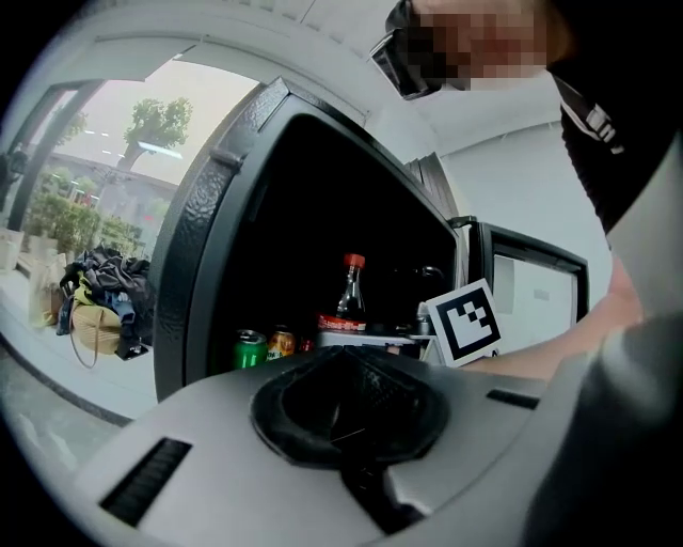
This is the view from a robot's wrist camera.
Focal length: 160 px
Q: Point (x=431, y=186) farther than point (x=199, y=243) by in millimetres? Answer in JSON.
A: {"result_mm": 665}
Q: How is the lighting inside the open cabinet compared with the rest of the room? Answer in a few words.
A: Much darker than the room
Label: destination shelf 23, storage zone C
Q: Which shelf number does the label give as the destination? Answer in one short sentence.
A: The label gives shelf 23.
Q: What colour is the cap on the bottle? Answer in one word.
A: Red
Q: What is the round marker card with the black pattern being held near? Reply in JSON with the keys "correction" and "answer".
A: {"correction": "The marker card is square, not round.", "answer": "It is near the opening of the dark cabinet."}
Q: How far back from the lens is the dark fridge at (x=202, y=258) in millimetres? Answer in JSON.
A: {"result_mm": 75}
